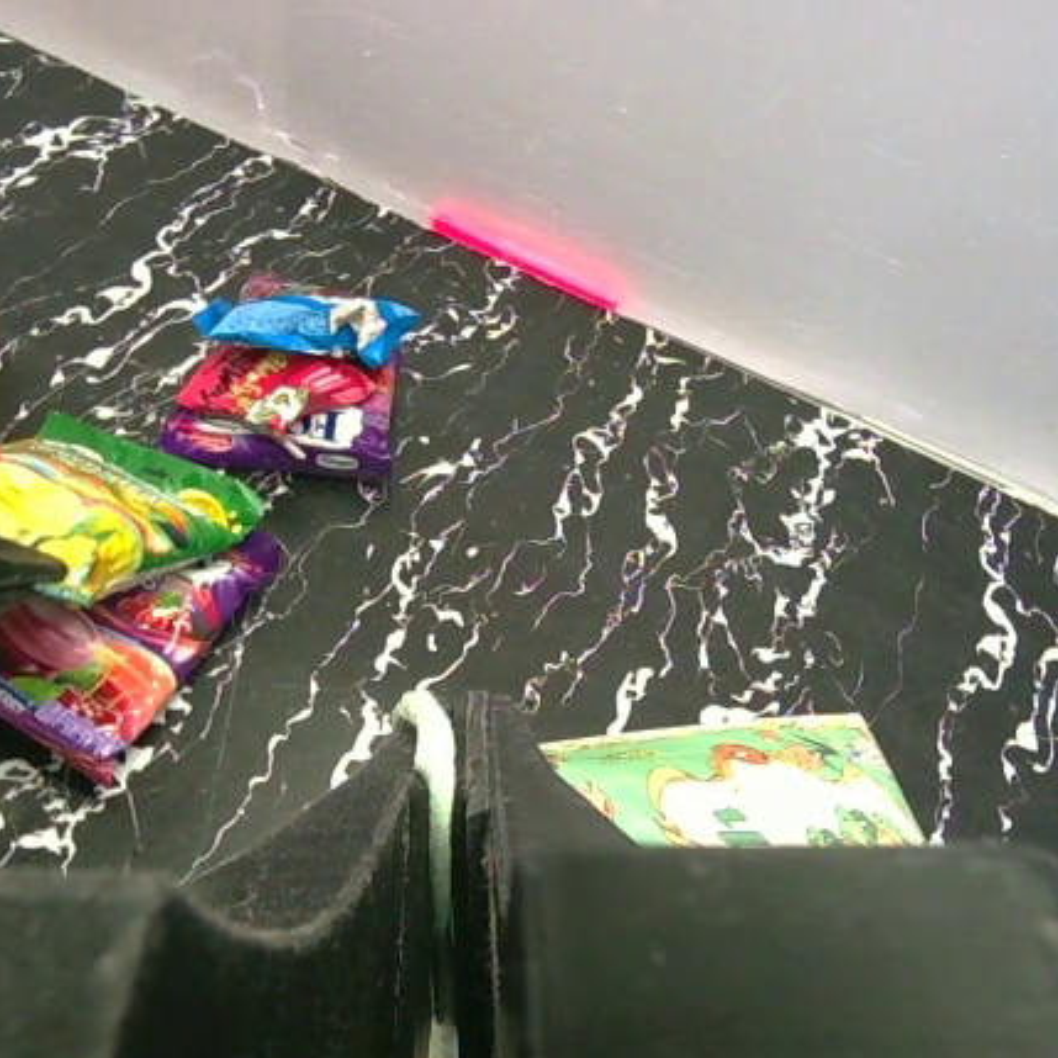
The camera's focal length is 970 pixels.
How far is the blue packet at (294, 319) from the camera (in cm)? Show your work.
Real size ≈ 11.2 cm
Edges: (207, 306), (402, 337)
Size in the image = sqrt((402 - 207)^2 + (337 - 306)^2) = 197 px
Distance from the camera = focal length * real size / size in the image = 970 * 11.2 / 197 = 55.1 cm
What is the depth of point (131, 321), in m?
0.624
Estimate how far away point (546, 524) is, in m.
0.586
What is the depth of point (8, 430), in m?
0.558
